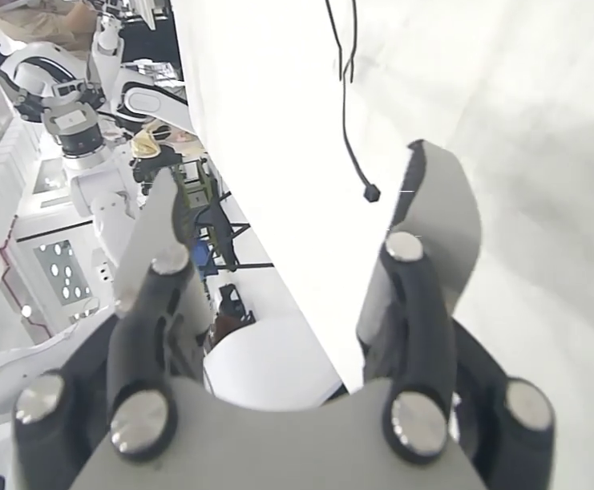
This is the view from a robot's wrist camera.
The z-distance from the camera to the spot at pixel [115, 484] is 6 centimeters.
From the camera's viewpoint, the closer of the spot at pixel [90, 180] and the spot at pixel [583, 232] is the spot at pixel [583, 232].
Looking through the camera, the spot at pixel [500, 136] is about 11 centimeters away.
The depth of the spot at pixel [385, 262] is 8 centimeters.
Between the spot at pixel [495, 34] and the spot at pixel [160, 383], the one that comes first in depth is the spot at pixel [160, 383].
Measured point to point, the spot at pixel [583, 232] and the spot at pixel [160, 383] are 11 centimeters apart.
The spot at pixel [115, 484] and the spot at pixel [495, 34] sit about 14 centimeters from each other.
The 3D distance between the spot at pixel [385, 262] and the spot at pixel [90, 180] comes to 65 centimeters.
